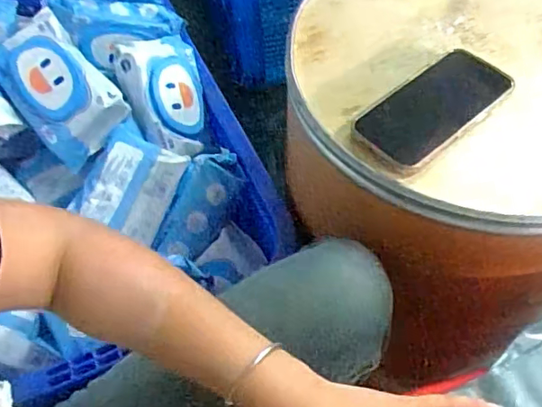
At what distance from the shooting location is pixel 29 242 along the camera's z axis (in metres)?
0.39

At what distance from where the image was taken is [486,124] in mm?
506

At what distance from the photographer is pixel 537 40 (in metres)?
0.58

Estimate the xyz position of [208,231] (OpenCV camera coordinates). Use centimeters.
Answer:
(-8.1, 3.7, 71.7)

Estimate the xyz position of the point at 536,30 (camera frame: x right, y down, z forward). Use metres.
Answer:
(0.282, -0.184, 0.589)

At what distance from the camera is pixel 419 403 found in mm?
404

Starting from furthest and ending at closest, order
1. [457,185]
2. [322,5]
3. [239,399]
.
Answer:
1. [322,5]
2. [457,185]
3. [239,399]

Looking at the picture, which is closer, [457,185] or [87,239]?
[87,239]

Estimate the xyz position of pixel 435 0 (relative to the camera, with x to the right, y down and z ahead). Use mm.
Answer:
(181, -224, 611)

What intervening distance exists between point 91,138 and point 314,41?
32.0 cm

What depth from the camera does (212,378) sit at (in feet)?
1.30

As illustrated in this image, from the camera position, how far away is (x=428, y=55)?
0.56m

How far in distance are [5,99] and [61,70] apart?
0.268 feet

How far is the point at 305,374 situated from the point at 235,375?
5.0 cm

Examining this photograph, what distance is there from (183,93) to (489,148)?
17.88 inches

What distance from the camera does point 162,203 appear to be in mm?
715

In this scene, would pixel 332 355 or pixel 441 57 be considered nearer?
pixel 332 355

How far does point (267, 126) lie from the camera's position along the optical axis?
135.1cm

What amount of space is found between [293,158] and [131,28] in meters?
0.38

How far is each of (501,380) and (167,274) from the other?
10.43 inches

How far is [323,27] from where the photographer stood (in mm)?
620

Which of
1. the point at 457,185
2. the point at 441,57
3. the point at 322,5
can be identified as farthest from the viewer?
the point at 322,5
